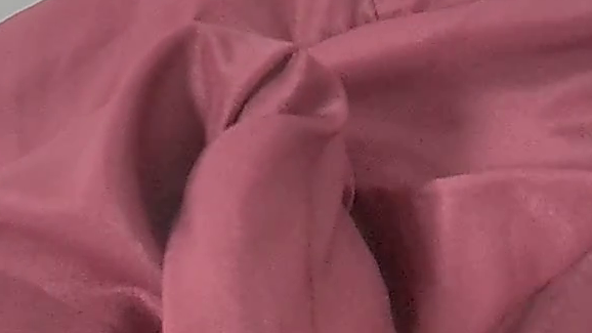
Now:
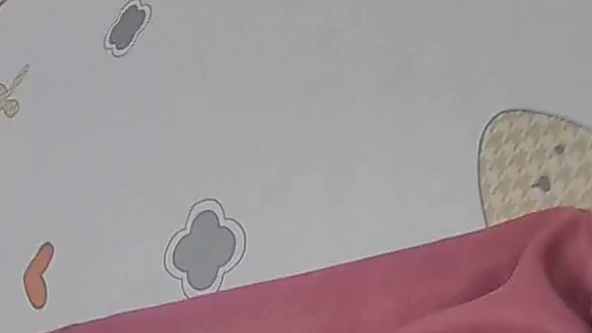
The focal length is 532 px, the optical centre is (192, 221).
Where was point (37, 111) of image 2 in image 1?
out of view
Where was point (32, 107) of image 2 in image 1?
out of view
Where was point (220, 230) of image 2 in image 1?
out of view
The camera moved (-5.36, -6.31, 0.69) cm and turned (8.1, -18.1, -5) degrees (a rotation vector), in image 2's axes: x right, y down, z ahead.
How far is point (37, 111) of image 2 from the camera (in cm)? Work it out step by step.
Same point in image 1: out of view, so can't triangulate
Estimated depth ≈ 42.1 cm
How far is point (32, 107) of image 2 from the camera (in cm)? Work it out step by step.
Same point in image 1: out of view, so can't triangulate
Estimated depth ≈ 43.2 cm
